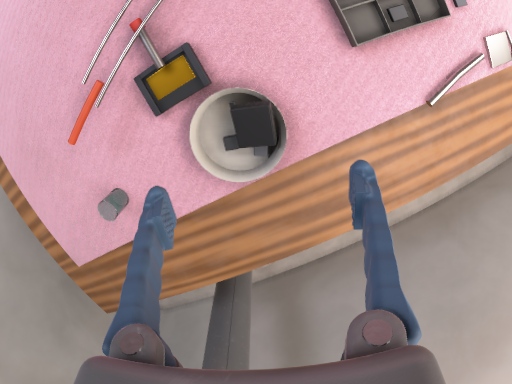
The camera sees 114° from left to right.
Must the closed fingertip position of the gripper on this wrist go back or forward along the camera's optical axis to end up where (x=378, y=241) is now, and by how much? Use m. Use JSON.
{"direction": "back", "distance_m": 0.079}

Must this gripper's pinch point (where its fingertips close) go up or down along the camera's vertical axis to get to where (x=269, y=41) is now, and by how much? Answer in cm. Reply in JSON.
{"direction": "up", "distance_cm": 23.9}

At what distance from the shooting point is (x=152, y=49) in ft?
1.109

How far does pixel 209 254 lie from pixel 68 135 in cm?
40.5

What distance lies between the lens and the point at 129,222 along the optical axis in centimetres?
51.4

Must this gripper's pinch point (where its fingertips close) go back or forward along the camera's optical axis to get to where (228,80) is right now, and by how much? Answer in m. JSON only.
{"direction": "forward", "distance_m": 0.213}

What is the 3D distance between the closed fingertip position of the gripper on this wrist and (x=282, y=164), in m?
0.285

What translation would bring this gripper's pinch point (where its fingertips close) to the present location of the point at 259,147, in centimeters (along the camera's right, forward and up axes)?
(0.4, 24.6, 7.4)

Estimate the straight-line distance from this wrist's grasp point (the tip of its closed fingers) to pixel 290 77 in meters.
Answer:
0.285

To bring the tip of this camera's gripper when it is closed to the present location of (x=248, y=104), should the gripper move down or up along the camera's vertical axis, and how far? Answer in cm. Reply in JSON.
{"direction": "up", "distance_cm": 13.1}

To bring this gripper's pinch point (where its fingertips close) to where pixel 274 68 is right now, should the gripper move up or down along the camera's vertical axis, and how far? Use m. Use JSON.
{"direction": "up", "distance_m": 0.198}

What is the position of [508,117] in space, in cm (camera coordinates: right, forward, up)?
(61.8, 39.3, 18.2)

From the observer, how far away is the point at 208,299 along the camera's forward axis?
5.340 ft

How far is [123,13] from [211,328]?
2.887ft

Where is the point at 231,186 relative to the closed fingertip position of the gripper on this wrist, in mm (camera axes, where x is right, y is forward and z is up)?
(-47, 297, 10)

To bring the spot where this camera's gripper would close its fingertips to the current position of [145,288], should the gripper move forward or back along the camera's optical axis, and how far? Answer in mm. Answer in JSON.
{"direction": "back", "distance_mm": 80}

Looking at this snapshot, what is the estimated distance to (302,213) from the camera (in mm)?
510

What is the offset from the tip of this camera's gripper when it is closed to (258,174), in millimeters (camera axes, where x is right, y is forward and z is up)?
(2, 253, 29)

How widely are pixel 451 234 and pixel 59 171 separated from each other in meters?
1.614

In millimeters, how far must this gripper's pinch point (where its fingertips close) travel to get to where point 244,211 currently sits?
335
